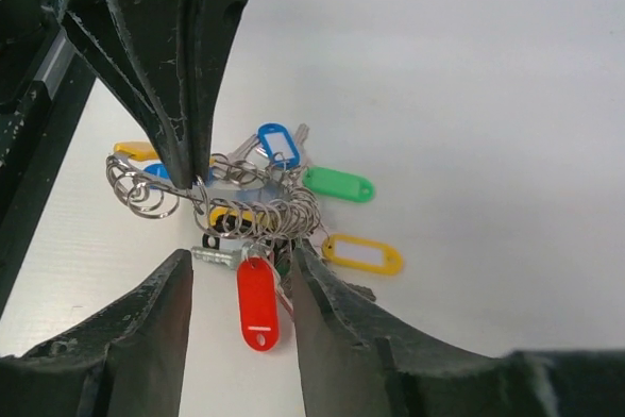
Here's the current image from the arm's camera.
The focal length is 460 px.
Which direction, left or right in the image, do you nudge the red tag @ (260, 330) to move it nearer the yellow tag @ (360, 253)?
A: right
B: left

A

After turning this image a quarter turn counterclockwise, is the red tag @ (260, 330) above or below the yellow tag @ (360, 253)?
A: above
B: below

B

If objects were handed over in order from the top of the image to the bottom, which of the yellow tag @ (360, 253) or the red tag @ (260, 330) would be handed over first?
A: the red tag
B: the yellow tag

B

